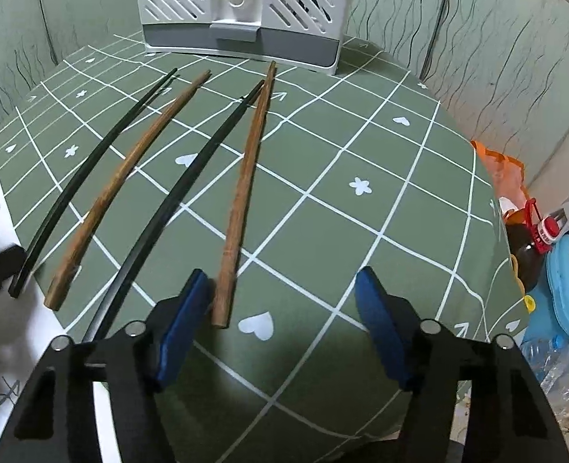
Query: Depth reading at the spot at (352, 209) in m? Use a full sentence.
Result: The spot at (352, 209) is at a depth of 0.157 m.
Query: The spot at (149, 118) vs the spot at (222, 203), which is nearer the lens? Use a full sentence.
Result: Measured from the camera, the closer of the spot at (149, 118) and the spot at (222, 203) is the spot at (222, 203).
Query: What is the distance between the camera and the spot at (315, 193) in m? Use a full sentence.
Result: From the viewpoint of this photo, the spot at (315, 193) is 0.161 m away.
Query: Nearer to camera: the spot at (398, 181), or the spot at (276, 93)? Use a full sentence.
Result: Comparing the spot at (398, 181) and the spot at (276, 93), the smaller distance from the camera belongs to the spot at (398, 181).
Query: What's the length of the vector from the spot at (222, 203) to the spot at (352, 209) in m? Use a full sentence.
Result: The segment joining the spot at (222, 203) and the spot at (352, 209) has a length of 0.075 m.
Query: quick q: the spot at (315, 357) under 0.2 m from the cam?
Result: Yes
